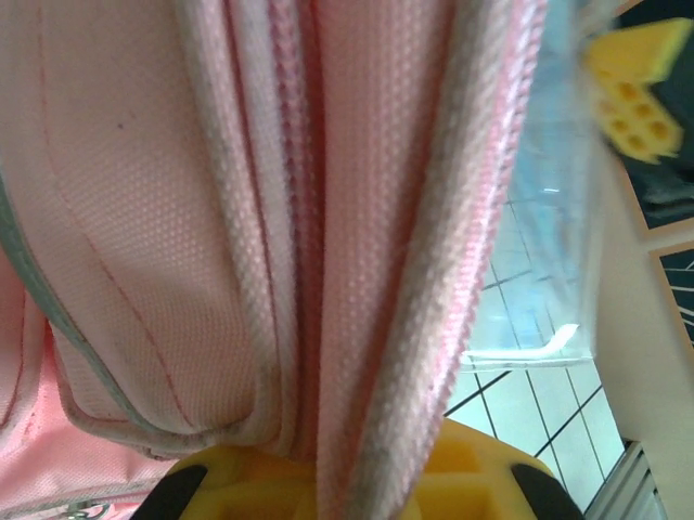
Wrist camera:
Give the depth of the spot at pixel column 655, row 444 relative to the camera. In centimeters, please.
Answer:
Roughly 65.3 centimeters.
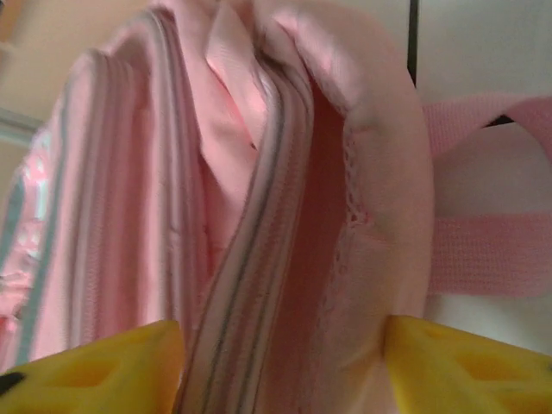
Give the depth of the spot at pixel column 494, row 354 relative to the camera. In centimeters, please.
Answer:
Roughly 6.7 centimeters.
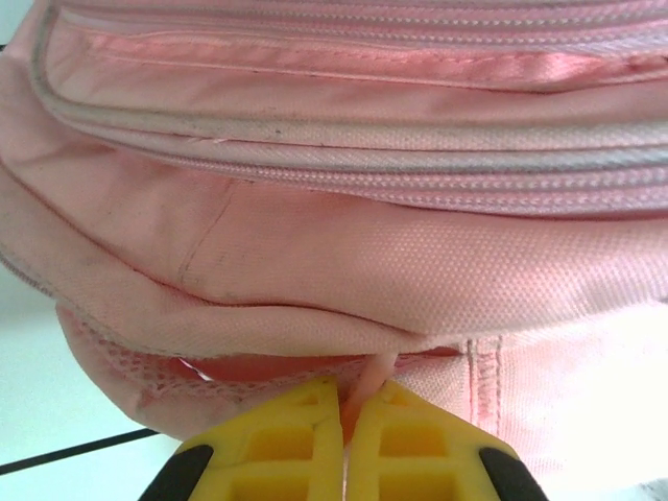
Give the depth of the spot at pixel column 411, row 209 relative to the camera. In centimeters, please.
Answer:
Roughly 8.5 centimeters.
